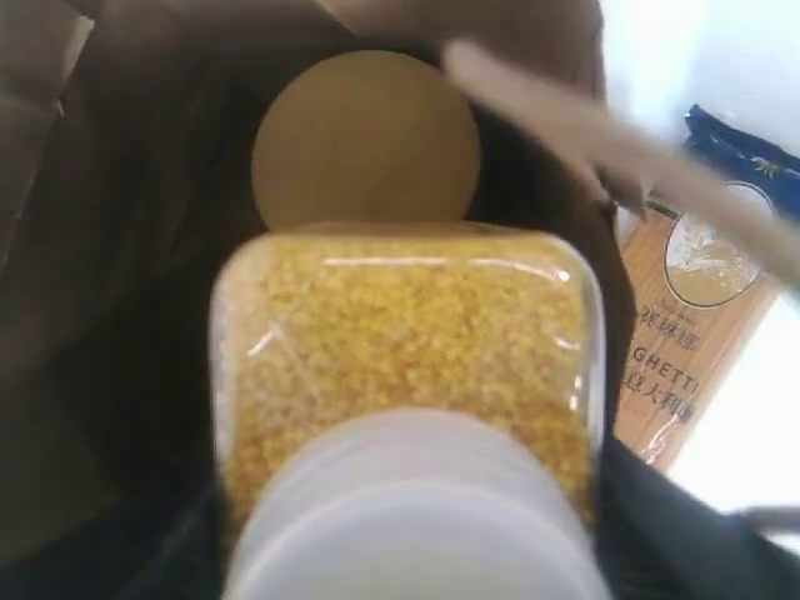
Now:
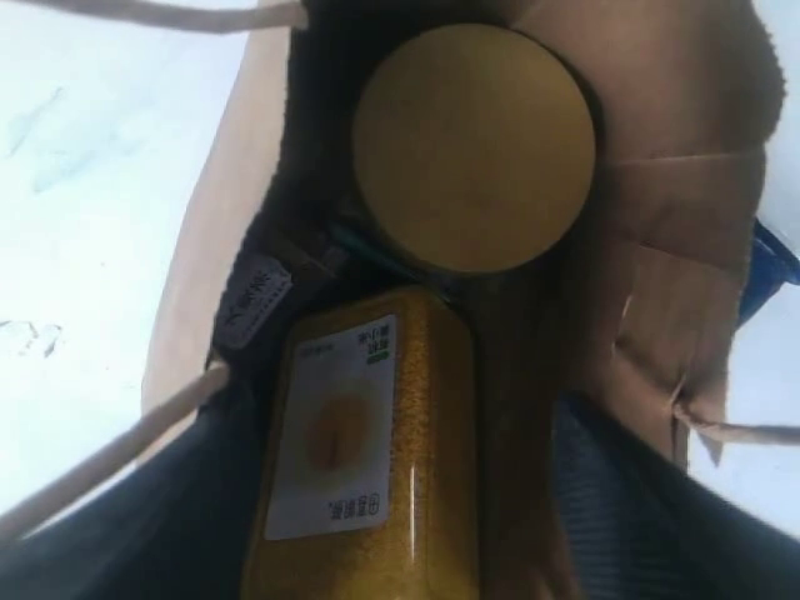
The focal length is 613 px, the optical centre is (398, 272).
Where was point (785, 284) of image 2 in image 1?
out of view
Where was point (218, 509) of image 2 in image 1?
on the gripper
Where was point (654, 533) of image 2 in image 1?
on the gripper
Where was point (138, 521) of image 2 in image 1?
on the gripper
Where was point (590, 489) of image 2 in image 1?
on the gripper
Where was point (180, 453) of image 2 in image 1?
on the gripper
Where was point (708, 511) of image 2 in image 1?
on the gripper
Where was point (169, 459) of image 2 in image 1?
on the gripper
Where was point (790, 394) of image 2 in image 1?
out of view
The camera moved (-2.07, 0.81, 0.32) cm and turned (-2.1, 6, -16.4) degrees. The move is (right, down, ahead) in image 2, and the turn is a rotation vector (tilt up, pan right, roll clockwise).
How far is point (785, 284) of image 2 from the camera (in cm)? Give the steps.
Match in image 1: out of view, so can't triangulate
Depth by eye ≈ 38.4 cm
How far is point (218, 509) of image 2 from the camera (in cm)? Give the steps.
Match in image 1: it moves with the camera, so can't triangulate
Depth by eye ≈ 9.6 cm
